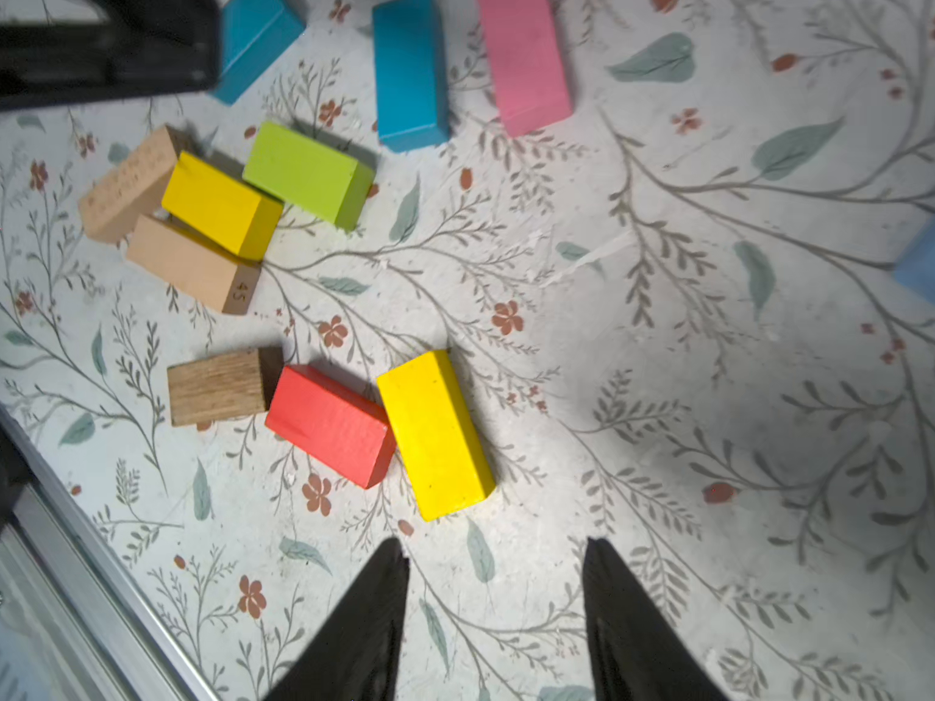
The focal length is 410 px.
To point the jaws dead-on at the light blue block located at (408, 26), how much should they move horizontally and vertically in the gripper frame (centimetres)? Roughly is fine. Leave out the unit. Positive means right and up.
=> (-4, 12)
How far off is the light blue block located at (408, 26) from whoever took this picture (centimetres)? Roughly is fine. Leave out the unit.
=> 18
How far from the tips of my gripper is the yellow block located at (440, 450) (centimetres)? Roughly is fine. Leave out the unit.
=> 8
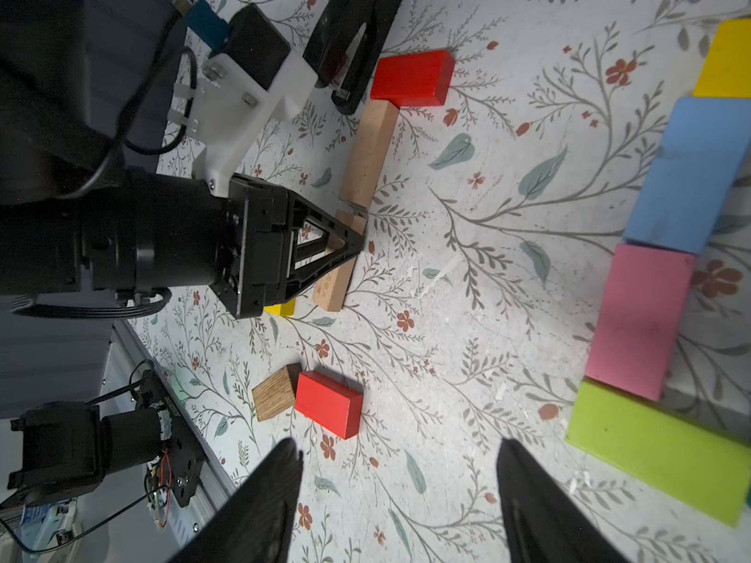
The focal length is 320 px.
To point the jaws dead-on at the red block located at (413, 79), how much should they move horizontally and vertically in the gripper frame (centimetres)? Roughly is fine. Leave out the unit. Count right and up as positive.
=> (1, 10)
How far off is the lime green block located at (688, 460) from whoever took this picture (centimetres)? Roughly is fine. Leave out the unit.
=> 13
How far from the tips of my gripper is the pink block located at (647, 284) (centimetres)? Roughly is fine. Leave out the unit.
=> 13
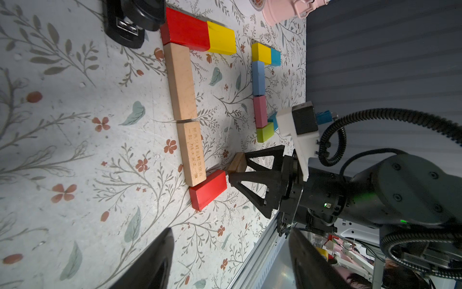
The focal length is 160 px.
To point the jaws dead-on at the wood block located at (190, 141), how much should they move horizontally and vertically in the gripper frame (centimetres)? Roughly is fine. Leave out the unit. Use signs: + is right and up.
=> (-5, 0)
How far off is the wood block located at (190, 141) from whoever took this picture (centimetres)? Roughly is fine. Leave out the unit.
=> 19
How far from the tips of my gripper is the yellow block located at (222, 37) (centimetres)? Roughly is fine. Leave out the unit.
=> 23
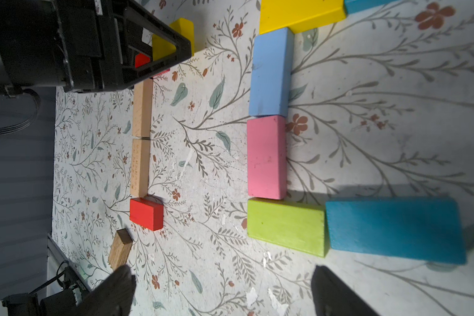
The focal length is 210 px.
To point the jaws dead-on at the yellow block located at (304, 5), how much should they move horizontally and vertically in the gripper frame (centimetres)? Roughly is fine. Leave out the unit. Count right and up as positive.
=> (6, 11)
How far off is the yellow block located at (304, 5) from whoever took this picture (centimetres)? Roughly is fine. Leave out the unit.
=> 15
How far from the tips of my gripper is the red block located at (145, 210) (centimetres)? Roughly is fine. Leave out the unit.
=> 21
